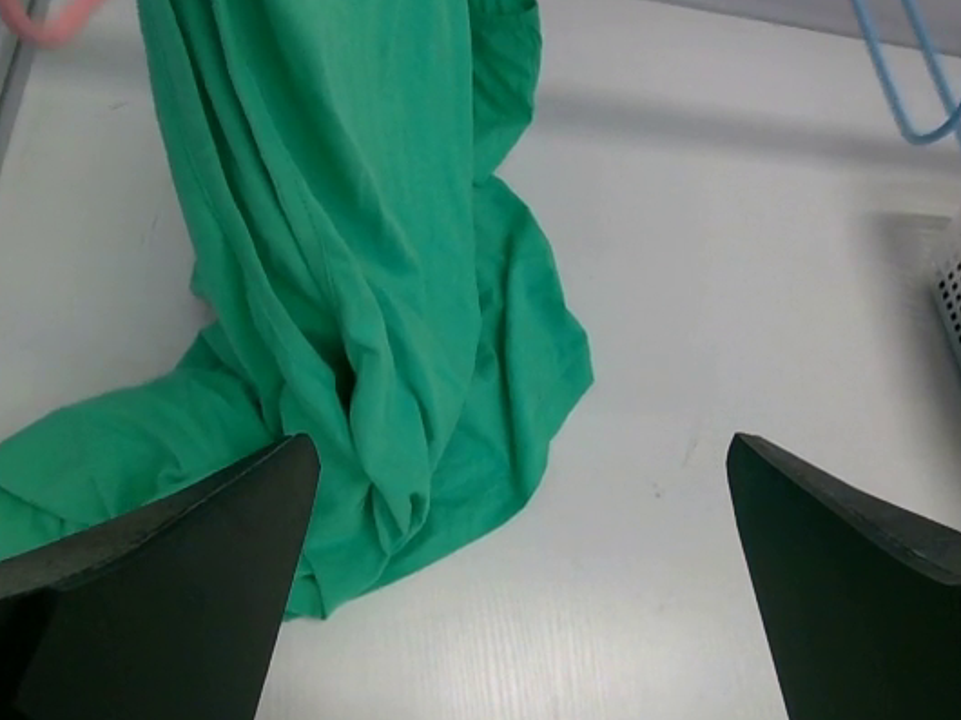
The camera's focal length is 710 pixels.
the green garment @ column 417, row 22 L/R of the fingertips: left
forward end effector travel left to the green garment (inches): 12.1
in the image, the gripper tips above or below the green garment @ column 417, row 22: below
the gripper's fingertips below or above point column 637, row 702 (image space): above
